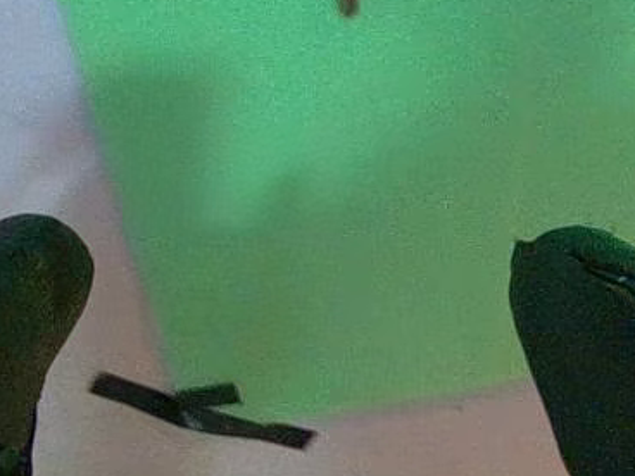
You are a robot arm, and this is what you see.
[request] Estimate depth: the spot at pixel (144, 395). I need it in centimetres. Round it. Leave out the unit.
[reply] 33
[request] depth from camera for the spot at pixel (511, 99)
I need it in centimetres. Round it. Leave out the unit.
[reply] 27
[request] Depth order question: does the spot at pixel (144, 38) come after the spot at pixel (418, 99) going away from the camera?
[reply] no
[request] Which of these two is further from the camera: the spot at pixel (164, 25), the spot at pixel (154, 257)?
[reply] spot at pixel (154, 257)
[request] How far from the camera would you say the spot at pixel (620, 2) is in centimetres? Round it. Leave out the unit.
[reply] 26
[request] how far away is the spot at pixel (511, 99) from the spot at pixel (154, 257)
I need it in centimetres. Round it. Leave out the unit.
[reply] 15
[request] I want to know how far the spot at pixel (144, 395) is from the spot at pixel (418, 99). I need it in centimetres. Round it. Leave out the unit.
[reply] 19
